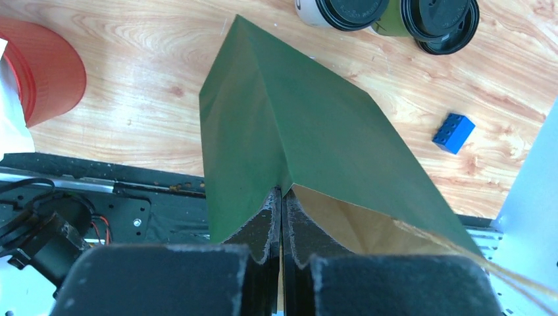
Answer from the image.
How far is the spot at pixel [179, 237] from where the picture was taken?
A. 274 millimeters
B. 444 millimeters
C. 1167 millimeters
D. 720 millimeters

B.

How far is the spot at pixel [477, 178] from where the picture was taken?
A. 621 millimeters
B. 300 millimeters

A.

How far is the spot at pixel [122, 47] from where the picture was taken?
A. 346 millimeters
B. 168 millimeters

A.

How far is the spot at pixel [339, 166] from where the picture was taken?
A. 97 millimeters
B. 176 millimeters

B.

How far is the spot at pixel [491, 206] from where the picture was taken?
A. 1325 millimeters
B. 5204 millimeters
C. 2626 millimeters
D. 669 millimeters

D.

How far is the spot at pixel [438, 20] from where the picture was taken?
A. 335 millimeters
B. 610 millimeters

A.

Find the distance between the spot at pixel [349, 119] and the camera.
A. 268 millimeters
B. 465 millimeters

A.

Can you measure the spot at pixel [339, 166] to the spot at pixel [349, 119]?
A. 13 millimeters
B. 52 millimeters
C. 105 millimeters
D. 26 millimeters

C.

